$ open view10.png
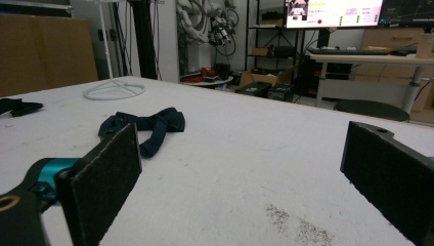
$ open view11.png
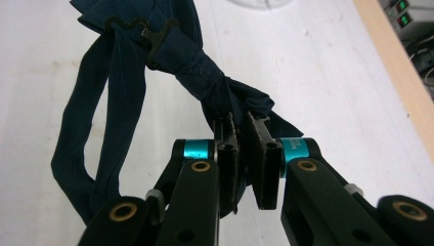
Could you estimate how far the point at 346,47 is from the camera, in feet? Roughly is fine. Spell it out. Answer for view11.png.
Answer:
One foot
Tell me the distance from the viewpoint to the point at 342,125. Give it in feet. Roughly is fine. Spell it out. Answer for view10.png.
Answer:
One foot
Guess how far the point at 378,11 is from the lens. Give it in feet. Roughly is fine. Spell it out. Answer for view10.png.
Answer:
Five feet
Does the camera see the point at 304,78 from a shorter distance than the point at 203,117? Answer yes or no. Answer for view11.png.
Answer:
No
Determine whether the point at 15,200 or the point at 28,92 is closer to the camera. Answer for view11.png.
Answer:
The point at 15,200
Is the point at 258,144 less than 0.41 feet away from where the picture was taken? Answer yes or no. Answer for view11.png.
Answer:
Yes
